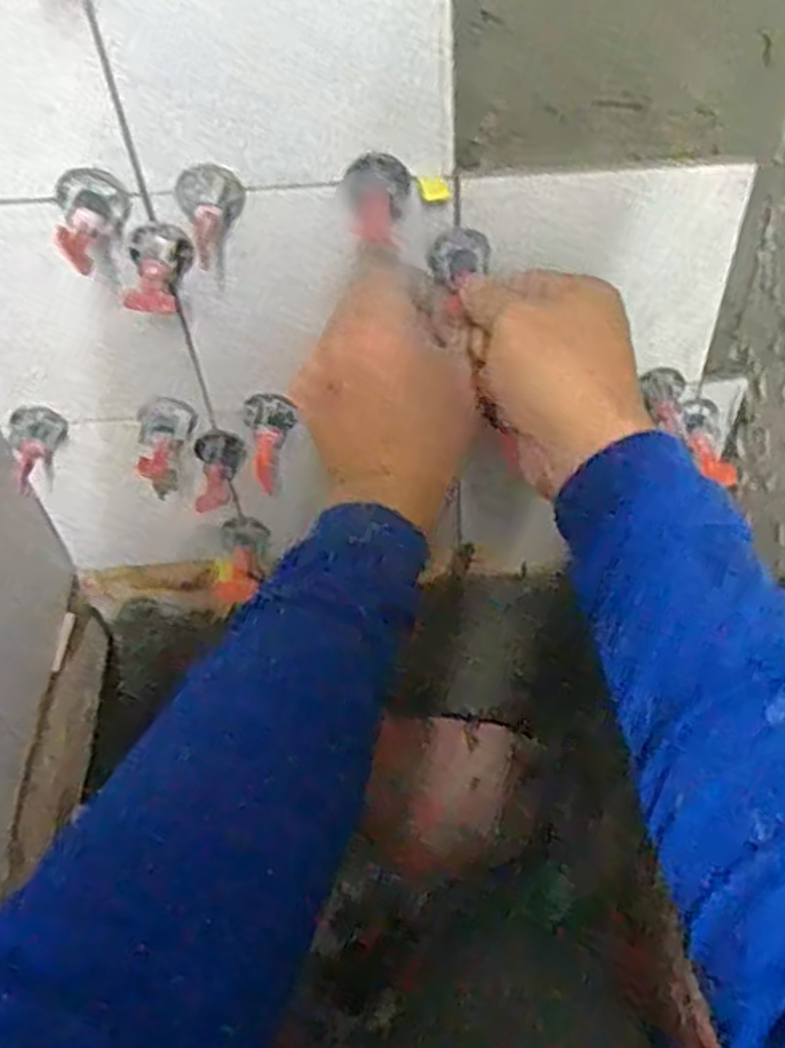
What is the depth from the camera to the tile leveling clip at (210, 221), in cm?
41.9
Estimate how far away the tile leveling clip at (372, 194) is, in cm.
42.5
